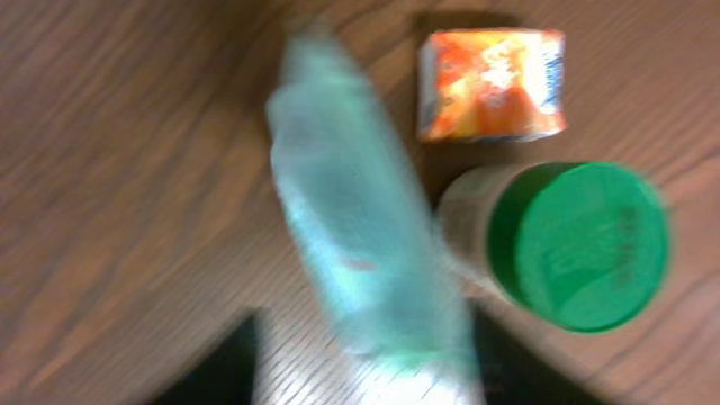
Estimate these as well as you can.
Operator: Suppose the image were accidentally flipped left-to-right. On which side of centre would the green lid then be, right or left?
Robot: Left.
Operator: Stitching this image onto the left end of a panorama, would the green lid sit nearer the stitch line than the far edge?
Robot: Yes.
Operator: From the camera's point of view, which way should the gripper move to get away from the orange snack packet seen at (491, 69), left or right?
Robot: Left.
